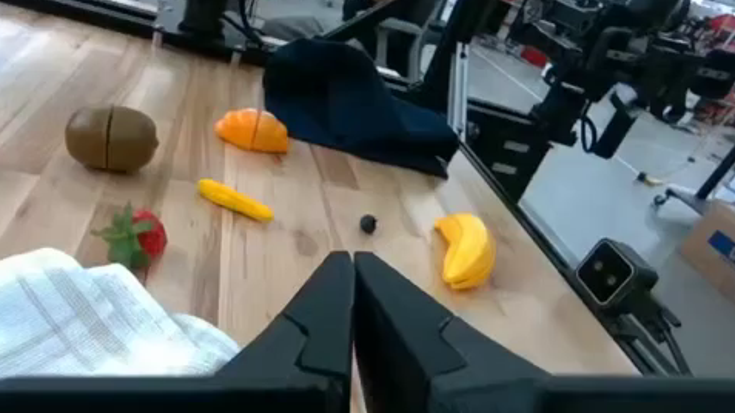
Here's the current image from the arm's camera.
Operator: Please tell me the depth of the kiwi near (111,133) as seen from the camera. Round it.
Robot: 15 in.
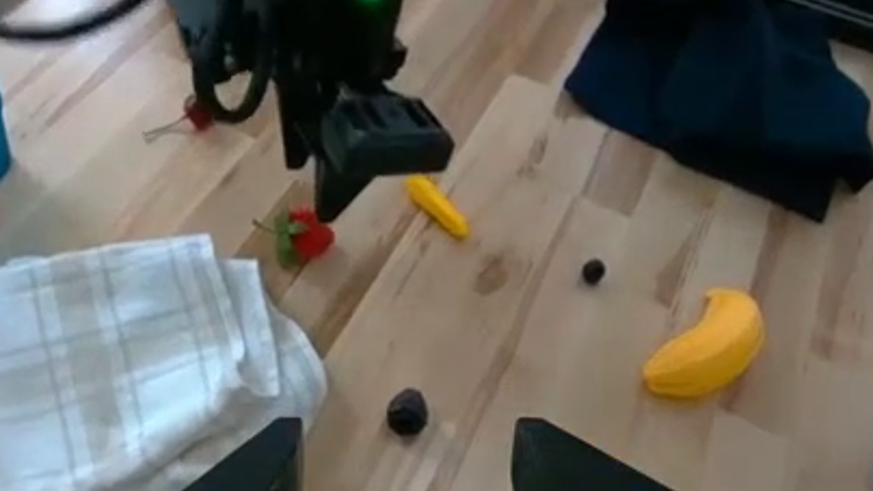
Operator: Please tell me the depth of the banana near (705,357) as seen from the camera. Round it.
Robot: 16 in.
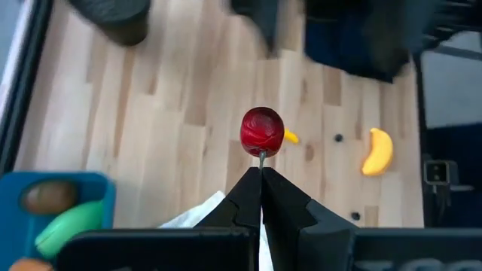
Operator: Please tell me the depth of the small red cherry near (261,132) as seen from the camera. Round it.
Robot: 4 in.
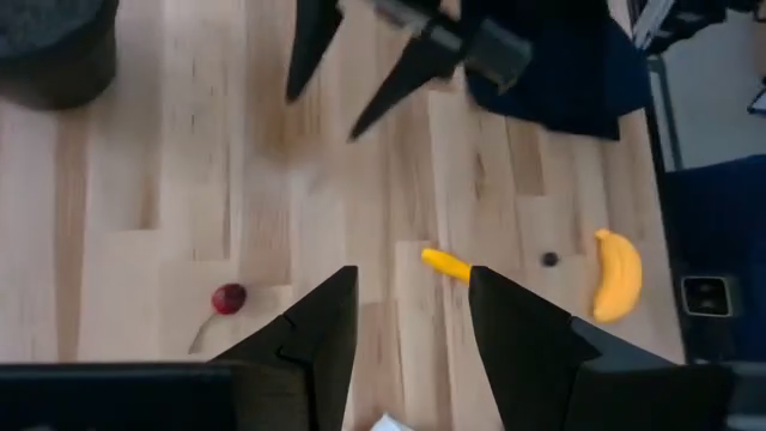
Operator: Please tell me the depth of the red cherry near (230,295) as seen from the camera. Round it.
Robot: 10 in.
